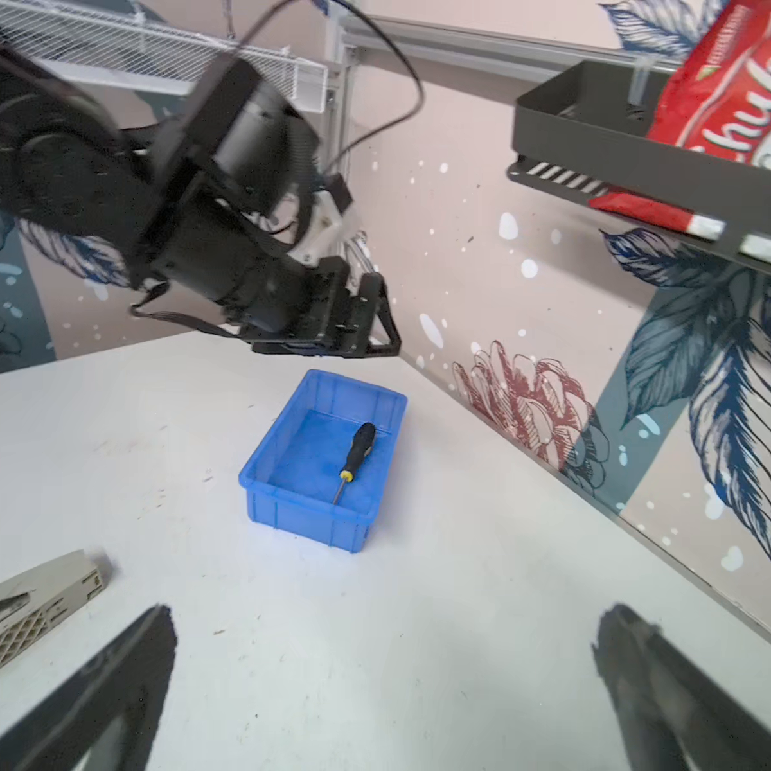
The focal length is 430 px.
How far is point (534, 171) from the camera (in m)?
0.41
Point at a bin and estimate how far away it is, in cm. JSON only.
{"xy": [302, 520], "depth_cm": 41.5}
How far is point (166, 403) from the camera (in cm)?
54.7
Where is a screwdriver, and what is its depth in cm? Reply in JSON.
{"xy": [357, 454], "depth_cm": 50.4}
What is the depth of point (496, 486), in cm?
53.7
